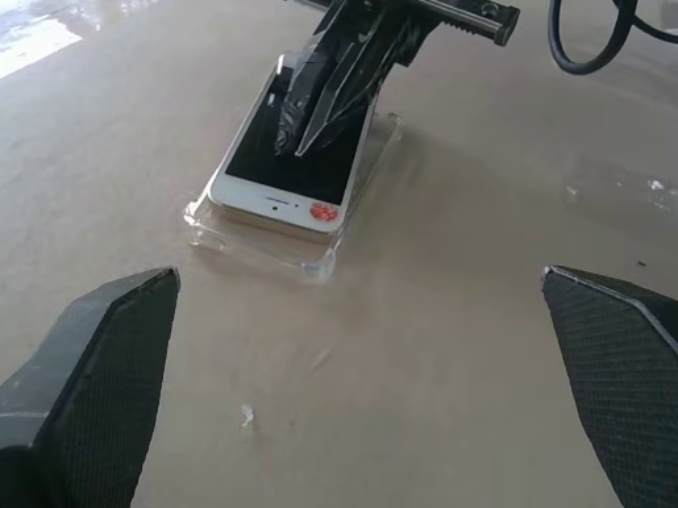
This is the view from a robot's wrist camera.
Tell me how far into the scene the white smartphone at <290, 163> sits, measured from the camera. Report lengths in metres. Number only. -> 0.220
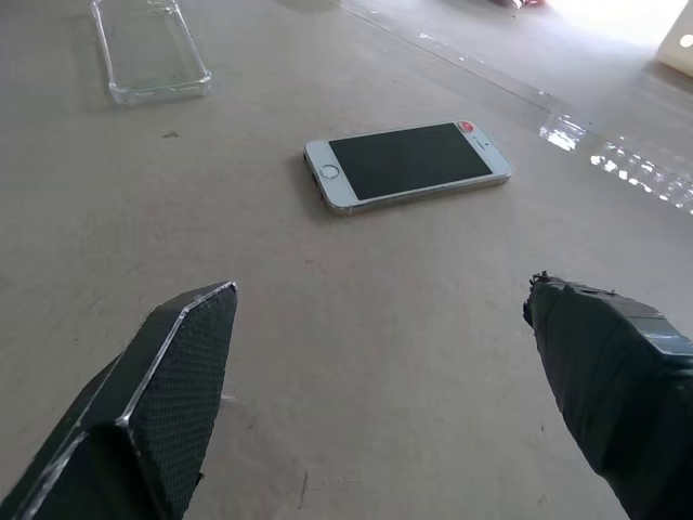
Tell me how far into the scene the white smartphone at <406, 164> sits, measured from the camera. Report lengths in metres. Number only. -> 0.243
